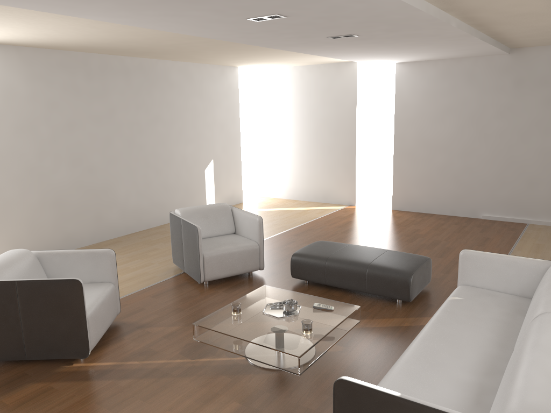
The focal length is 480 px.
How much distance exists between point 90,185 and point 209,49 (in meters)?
2.46

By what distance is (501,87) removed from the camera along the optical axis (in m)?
7.16

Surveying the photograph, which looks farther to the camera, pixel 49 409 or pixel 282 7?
pixel 282 7

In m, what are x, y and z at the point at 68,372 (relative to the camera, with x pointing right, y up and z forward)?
(-1.47, -1.18, 3.38)

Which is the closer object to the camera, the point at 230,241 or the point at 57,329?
the point at 57,329

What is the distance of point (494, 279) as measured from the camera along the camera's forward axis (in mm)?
3703

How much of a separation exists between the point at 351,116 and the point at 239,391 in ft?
20.9

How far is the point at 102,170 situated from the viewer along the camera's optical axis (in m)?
6.71

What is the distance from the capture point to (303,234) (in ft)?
22.8

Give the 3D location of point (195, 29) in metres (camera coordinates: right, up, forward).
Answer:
(-0.72, 1.59, 4.28)

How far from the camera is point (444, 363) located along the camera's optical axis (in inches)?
105

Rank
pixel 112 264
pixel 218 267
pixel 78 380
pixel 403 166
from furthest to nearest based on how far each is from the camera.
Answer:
1. pixel 403 166
2. pixel 218 267
3. pixel 112 264
4. pixel 78 380

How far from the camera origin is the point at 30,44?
553cm

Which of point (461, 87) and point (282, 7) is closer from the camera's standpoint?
point (282, 7)

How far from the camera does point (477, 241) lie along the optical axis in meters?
6.37

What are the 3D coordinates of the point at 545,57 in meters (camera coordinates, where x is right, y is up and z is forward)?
(3.83, 2.12, 6.78)

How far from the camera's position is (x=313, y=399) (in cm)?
300

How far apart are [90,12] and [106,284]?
7.01ft

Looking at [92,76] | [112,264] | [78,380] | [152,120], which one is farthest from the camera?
[152,120]

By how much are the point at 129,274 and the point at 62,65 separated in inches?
112

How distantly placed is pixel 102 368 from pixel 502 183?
251 inches

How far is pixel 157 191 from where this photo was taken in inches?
299

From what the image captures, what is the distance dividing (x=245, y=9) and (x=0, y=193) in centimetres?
389
